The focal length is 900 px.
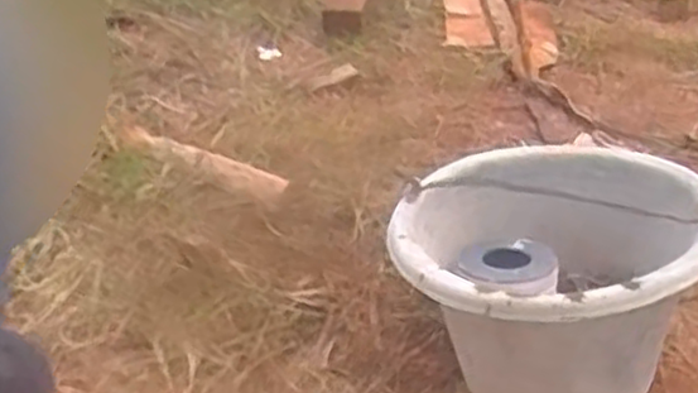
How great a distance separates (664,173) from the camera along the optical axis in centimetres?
68.6

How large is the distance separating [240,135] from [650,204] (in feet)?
1.75

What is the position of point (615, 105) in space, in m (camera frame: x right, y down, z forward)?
(0.333, -0.115, 1.095)

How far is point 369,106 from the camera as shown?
1.13 m

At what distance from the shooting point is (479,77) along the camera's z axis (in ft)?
3.87

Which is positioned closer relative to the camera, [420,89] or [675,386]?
[675,386]

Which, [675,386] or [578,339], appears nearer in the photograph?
[578,339]

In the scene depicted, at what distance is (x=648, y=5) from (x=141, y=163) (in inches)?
31.56

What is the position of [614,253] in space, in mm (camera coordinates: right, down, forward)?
(224, 47, 734)

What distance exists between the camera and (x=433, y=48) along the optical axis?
4.138ft

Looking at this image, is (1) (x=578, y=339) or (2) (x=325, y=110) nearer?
(1) (x=578, y=339)

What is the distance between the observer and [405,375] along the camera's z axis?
0.74 meters

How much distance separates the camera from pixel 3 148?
4.415ft

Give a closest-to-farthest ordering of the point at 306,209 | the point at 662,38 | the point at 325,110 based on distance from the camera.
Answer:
1. the point at 306,209
2. the point at 325,110
3. the point at 662,38

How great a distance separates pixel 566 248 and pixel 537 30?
597mm

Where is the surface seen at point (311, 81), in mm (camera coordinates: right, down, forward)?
(-44, -146, 1188)

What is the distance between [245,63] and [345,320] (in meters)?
0.52

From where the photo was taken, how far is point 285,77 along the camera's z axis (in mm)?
1201

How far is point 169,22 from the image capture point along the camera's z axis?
1.29 metres

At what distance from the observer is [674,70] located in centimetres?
120.7

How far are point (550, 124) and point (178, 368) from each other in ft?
1.83

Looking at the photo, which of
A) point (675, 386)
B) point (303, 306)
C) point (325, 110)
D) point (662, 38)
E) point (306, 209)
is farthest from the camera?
point (662, 38)

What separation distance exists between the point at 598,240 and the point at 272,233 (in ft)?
1.08
